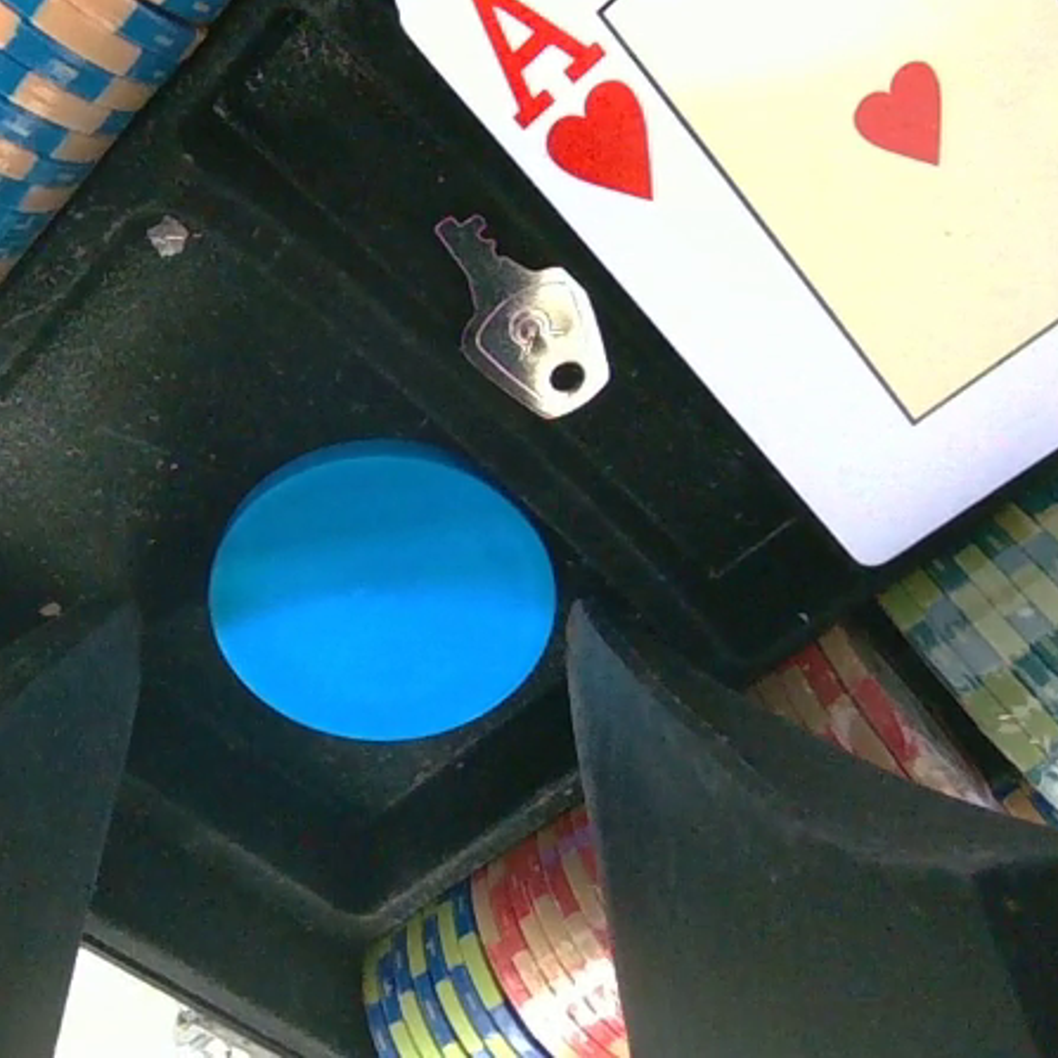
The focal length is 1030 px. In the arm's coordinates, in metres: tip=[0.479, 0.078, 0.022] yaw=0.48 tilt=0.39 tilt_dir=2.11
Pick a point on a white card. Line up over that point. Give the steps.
White card: pixel (950, 159)
Going straight down, the gripper lands at: (348, 613)
Offset right in the picture ≈ 0.063 m
Offset up in the picture ≈ 0.067 m
Picture right, in the arm's axes = (cos(yaw), sin(yaw)) = (cos(0.48), sin(0.48)) = (0.887, 0.462)
Picture up, in the arm's axes = (-sin(yaw), cos(yaw)) = (-0.462, 0.887)
Move = offset right × picture right + offset up × picture up = 0.063 × (0.887, 0.462) + 0.067 × (-0.462, 0.887) = (0.025, 0.089) m
Target = tip + move = (0.479, 0.078) + (0.025, 0.089) = (0.504, 0.167) m
Distance to move = √(0.025² + 0.089²) = 0.092 m
Already lined up (within 0.02 m)? 0.092 ≥ 0.02, so no
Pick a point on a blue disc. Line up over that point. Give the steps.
Blue disc: pixel (379, 578)
Going straight down, the gripper lands at: (348, 613)
Offset right in the picture ≈ 0.005 m
Offset up in the picture ≈ 0.007 m
Picture right, in the arm's axes = (cos(yaw), sin(yaw)) = (cos(0.48), sin(0.48)) = (0.887, 0.462)
Picture up, in the arm's axes = (-sin(yaw), cos(yaw)) = (-0.462, 0.887)
Move = offset right × picture right + offset up × picture up = 0.005 × (0.887, 0.462) + 0.007 × (-0.462, 0.887) = (0.001, 0.009) m
Target = tip + move = (0.479, 0.078) + (0.001, 0.009) = (0.480, 0.087) m
Distance to move = √(0.001² + 0.009²) = 0.009 m
Already lined up (within 0.02 m)? 0.009 < 0.02, so yes
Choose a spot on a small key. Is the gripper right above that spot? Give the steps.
Small key: pixel (533, 346)
Going straight down, the gripper lands at: (348, 613)
Offset right in the picture ≈ 0.024 m
Offset up in the picture ≈ 0.040 m
Picture right, in the arm's axes = (cos(yaw), sin(yaw)) = (cos(0.48), sin(0.48)) = (0.887, 0.462)
Picture up, in the arm's axes = (-sin(yaw), cos(yaw)) = (-0.462, 0.887)
Move = offset right × picture right + offset up × picture up = 0.024 × (0.887, 0.462) + 0.040 × (-0.462, 0.887) = (0.003, 0.047) m
Target = tip + move = (0.479, 0.078) + (0.003, 0.047) = (0.482, 0.125) m
Distance to move = √(0.003² + 0.047²) = 0.047 m
Lined up (within 0.02 m)? 0.047 ≥ 0.02, so no
